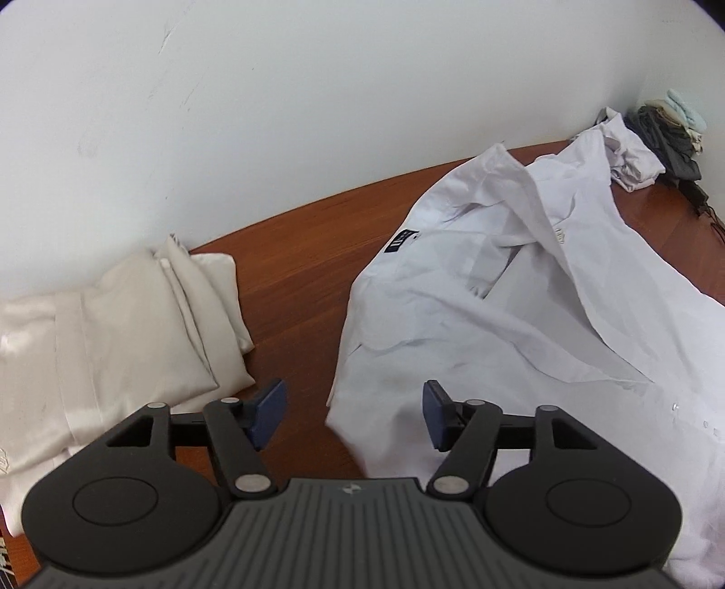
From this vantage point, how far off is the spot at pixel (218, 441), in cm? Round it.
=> 8 centimetres
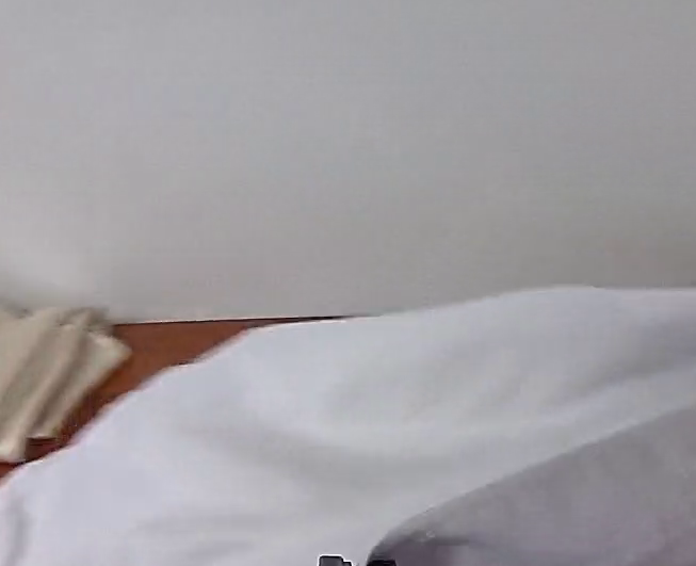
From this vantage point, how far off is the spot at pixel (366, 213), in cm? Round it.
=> 61 centimetres
